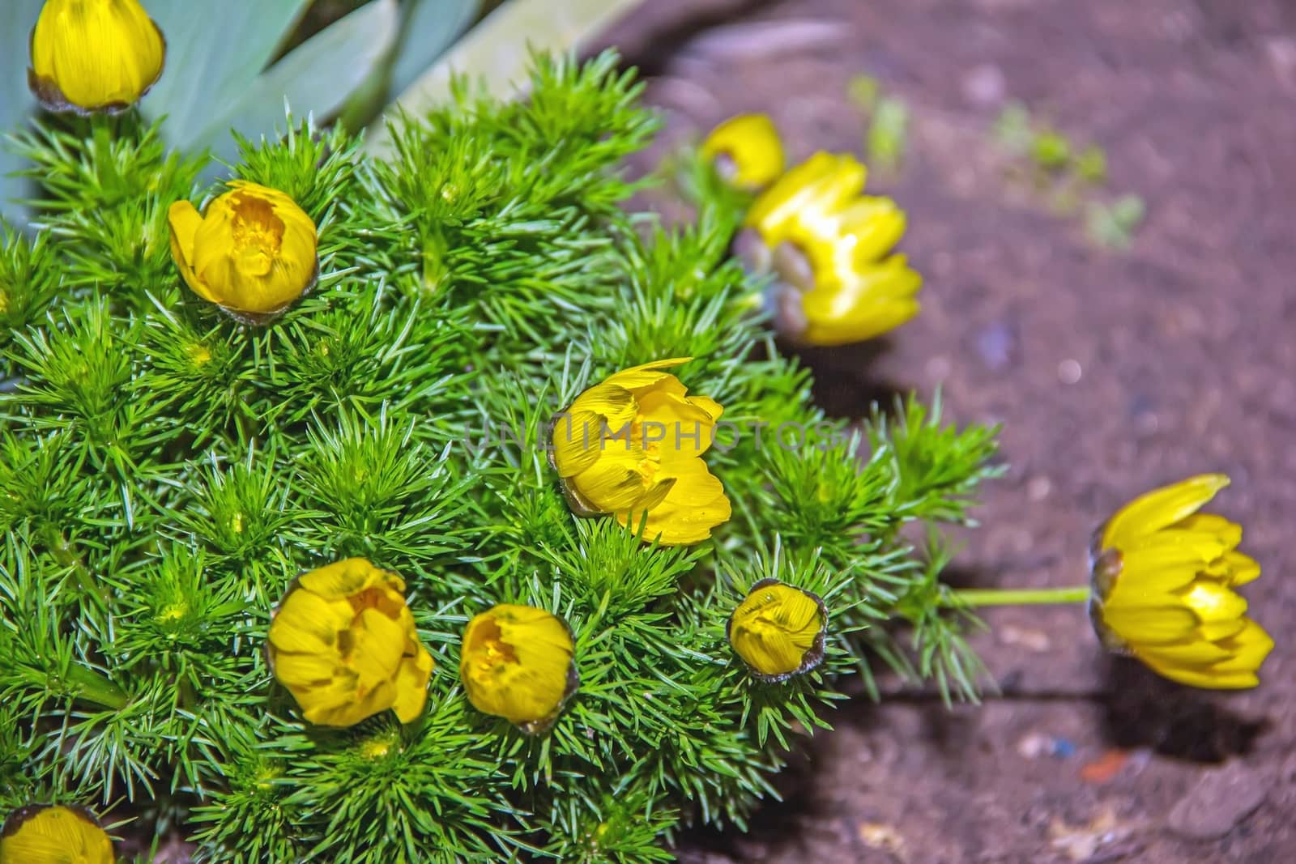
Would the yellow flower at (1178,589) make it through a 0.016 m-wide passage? no
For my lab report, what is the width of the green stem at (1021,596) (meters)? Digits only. 0.003
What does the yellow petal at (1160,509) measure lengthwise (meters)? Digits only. 0.027
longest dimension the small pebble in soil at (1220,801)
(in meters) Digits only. 0.023
